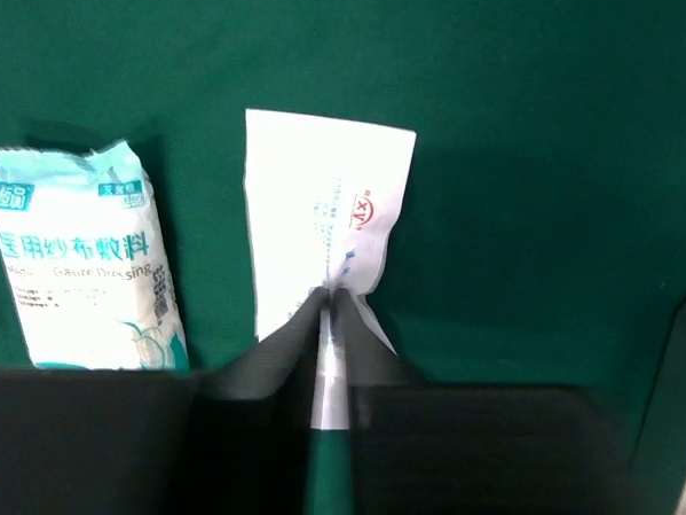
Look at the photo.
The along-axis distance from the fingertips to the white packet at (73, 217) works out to 1.3 centimeters.
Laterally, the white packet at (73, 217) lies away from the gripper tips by 8.1 centimeters to the left.
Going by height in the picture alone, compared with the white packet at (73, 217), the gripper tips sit lower.
